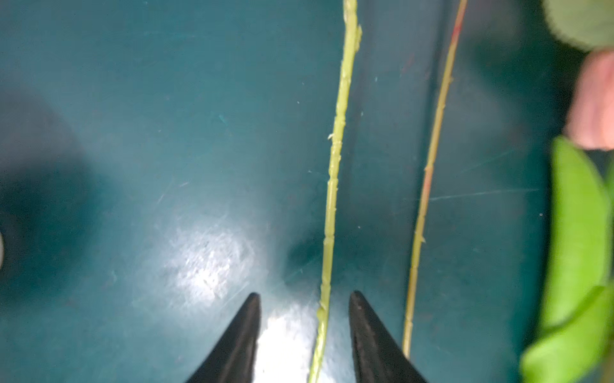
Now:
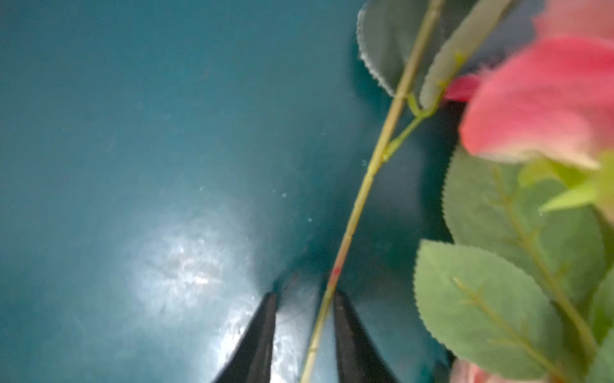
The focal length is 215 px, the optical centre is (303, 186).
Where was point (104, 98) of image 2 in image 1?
out of view
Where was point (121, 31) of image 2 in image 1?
out of view
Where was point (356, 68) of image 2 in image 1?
out of view
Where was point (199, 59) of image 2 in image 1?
out of view
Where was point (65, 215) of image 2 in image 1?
[213, 22]
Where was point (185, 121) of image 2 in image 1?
out of view
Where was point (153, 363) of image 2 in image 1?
[281, 153]
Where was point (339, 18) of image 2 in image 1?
out of view
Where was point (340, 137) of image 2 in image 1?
out of view
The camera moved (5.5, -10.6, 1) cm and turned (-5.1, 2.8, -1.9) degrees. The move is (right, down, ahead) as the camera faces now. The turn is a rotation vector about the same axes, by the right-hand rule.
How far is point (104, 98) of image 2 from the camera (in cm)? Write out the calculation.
Match in image 1: out of view, so can't triangulate
Estimated depth: about 8.9 cm
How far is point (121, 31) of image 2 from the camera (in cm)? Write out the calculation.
Match in image 1: out of view, so can't triangulate
Estimated depth: about 8.7 cm
